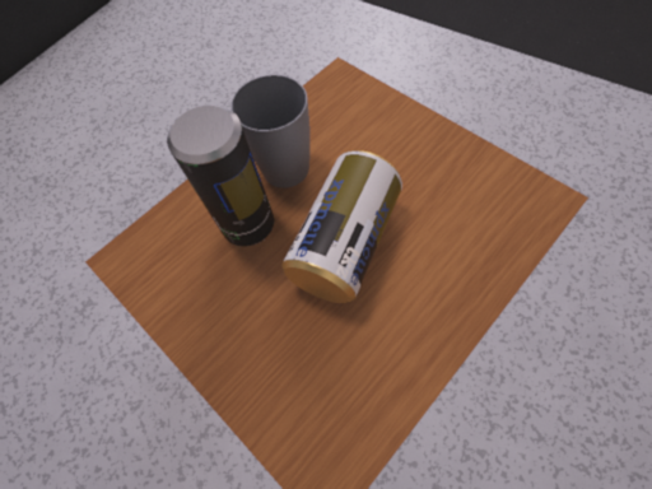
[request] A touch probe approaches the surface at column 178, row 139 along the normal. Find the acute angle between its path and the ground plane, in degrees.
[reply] 89
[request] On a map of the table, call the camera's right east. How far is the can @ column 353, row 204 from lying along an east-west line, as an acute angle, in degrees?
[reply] 66
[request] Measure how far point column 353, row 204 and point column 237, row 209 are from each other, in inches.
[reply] 3.7
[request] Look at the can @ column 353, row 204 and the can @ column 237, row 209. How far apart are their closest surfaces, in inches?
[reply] 1.5
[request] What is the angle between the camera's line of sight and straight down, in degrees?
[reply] 27
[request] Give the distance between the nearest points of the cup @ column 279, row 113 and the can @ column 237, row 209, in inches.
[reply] 0.6
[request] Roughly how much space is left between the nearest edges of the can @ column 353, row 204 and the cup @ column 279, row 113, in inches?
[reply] 1.2
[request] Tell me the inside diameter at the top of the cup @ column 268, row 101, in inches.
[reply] 2.5
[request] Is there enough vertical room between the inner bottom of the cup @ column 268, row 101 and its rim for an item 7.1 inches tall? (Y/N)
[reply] N
